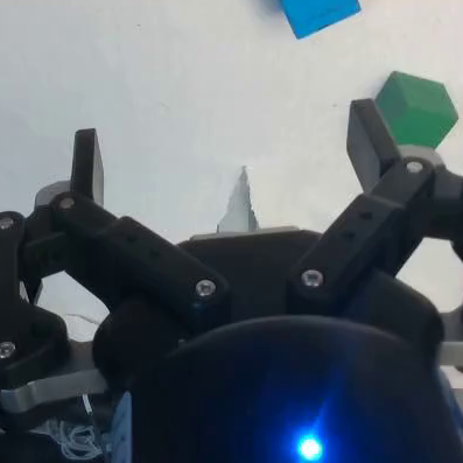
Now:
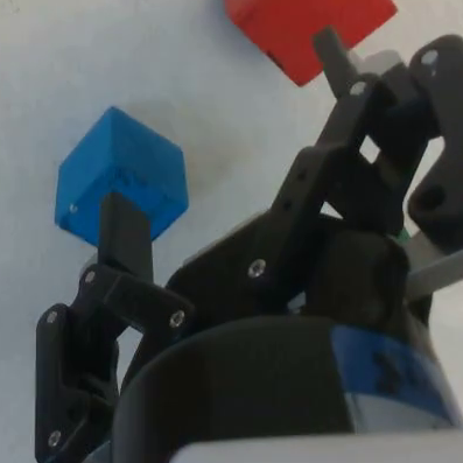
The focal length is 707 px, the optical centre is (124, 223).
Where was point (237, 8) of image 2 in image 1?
out of view
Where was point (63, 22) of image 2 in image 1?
out of view
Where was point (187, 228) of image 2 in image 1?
[315, 42]
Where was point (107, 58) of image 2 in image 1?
out of view
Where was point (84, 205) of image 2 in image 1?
out of view
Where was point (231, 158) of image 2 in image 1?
out of view
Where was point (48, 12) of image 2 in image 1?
out of view
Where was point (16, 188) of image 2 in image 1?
out of view
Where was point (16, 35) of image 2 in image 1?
out of view
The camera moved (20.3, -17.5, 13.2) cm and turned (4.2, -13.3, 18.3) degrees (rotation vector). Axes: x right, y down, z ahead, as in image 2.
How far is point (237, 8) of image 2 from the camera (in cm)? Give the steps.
Match in image 1: out of view, so can't triangulate
Depth ≈ 28.7 cm
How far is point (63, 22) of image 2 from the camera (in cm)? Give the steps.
Match in image 1: out of view, so can't triangulate
Depth ≈ 33.7 cm
